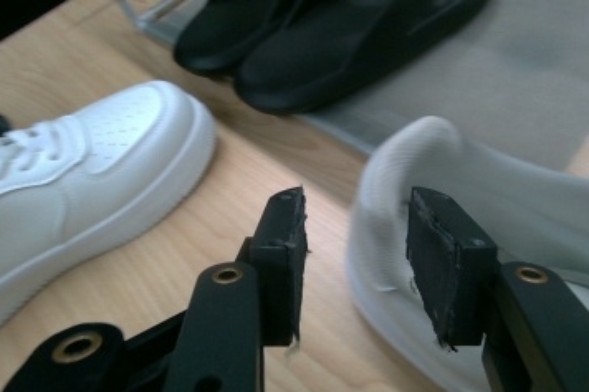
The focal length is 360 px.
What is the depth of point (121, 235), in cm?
25.0
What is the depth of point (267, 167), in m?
0.272
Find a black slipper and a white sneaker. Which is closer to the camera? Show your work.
Black slipper: pixel (351, 38), depth ≈ 27.4 cm
White sneaker: pixel (86, 176), depth ≈ 21.8 cm
Compare the depths: 21.8 < 27.4
Closer to the camera: white sneaker
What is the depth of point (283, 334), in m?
0.078
